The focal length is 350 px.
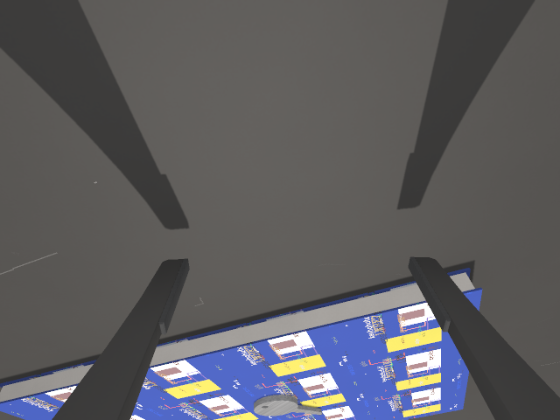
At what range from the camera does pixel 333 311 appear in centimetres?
16.1

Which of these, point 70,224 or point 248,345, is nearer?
point 70,224

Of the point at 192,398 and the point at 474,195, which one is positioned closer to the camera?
the point at 474,195

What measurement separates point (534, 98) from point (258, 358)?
0.496 ft

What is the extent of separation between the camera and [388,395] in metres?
0.225

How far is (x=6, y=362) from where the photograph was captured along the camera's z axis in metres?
0.175

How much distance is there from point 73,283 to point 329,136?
114mm

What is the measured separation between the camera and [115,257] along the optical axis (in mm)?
129

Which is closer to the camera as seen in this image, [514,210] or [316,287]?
[514,210]

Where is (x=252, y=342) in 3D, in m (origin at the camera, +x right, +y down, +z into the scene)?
(-0.013, 0.061, 0.161)

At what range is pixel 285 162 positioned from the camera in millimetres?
107

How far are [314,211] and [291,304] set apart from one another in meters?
0.059

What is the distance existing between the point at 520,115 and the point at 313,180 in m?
0.063

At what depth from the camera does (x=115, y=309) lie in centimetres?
15.2

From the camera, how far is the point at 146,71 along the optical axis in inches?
3.33

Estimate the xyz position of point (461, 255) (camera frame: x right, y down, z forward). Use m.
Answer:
(0.077, 0.019, 0.147)

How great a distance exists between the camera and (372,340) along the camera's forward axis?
169 mm
